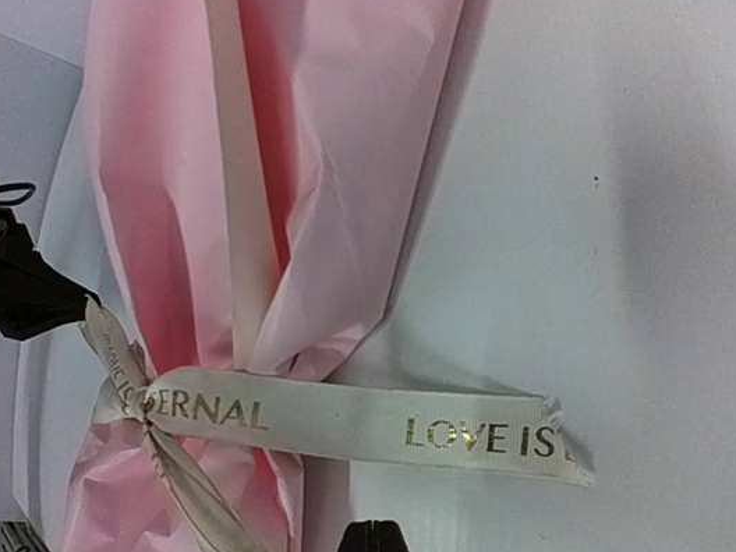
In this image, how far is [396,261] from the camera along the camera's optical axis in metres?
0.185

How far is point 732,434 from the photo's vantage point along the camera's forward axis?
0.331 ft

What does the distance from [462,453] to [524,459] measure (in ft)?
0.066

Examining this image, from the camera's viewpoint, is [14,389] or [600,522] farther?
[14,389]

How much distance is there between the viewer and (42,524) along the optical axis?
0.419 m

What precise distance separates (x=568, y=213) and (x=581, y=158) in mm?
21

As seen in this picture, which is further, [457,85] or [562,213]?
[457,85]

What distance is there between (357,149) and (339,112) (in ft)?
0.046

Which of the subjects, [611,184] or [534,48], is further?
[534,48]

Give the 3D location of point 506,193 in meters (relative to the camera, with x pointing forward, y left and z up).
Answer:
(0.162, -0.049, 0.029)

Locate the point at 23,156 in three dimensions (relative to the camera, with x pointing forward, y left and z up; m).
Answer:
(0.602, 0.539, 0.192)

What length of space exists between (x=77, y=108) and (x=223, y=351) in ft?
2.351

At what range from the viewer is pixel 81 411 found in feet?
1.195

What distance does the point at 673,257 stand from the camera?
12.3 cm

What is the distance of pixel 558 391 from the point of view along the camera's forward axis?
0.137 metres

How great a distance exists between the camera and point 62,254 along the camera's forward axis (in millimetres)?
490

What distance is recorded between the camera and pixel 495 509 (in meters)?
0.139
